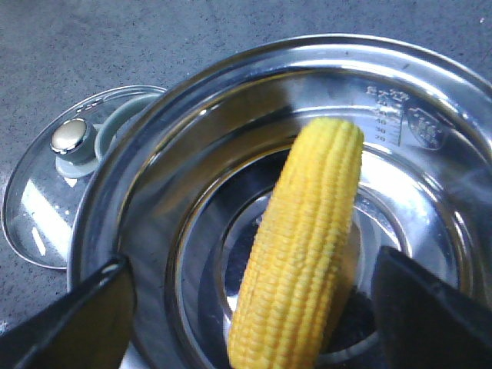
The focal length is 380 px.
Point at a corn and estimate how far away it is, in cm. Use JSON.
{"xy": [289, 280], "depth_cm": 17.3}
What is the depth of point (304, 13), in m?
0.488
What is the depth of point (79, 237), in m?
0.208
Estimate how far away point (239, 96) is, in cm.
25.8
